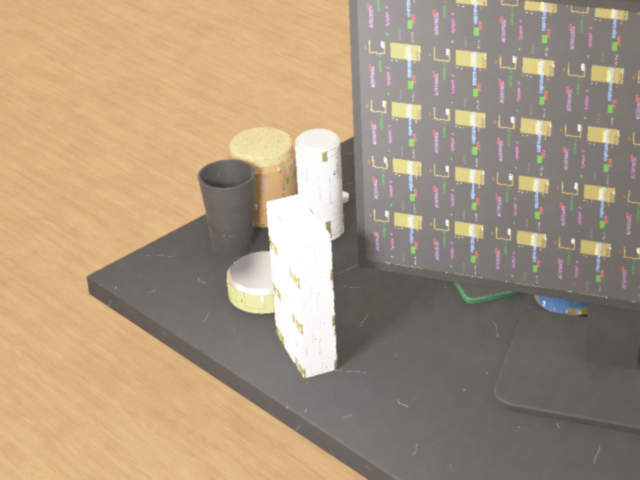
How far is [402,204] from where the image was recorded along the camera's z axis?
1.565m

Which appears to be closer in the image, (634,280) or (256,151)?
(634,280)

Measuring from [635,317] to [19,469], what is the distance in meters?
1.408

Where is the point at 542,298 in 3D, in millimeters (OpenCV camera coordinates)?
(250, 66, 1699)

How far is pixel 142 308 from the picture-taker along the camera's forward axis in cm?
174.3

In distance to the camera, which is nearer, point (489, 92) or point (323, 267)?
point (489, 92)

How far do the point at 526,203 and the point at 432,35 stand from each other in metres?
0.200

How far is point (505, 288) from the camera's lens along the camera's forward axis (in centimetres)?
158.1

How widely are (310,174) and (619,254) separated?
423mm

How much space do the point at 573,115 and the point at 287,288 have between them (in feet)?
1.180

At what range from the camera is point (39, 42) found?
4049mm

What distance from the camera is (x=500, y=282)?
157.9 cm

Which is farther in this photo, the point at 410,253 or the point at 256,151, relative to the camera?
the point at 256,151

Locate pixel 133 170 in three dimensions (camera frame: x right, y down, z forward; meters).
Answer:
(-0.428, -0.160, 3.467)

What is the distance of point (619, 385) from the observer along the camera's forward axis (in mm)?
1574

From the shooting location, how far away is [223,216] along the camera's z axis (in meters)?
1.782

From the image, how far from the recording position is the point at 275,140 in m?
1.847
